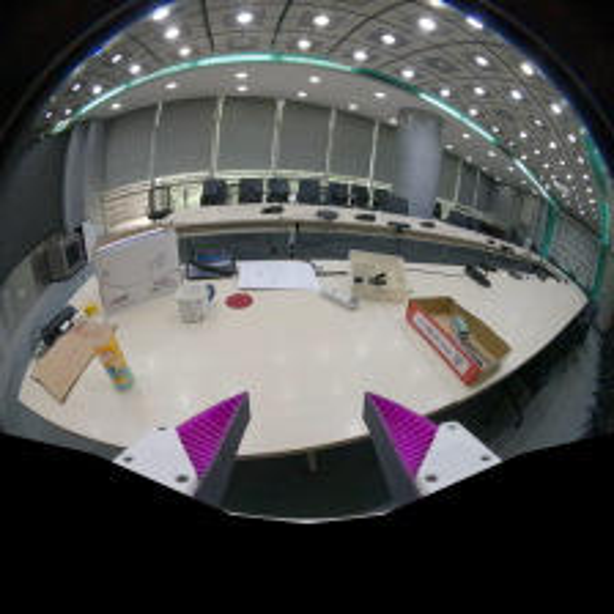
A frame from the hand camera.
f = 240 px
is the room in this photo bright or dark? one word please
bright
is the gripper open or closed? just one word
open
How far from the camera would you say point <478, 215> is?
791.7 cm.
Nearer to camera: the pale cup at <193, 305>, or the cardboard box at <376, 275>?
The pale cup.
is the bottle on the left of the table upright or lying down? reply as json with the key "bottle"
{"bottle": "upright"}
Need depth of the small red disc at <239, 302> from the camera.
74.5 cm.
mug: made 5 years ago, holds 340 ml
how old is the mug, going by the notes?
5 years old
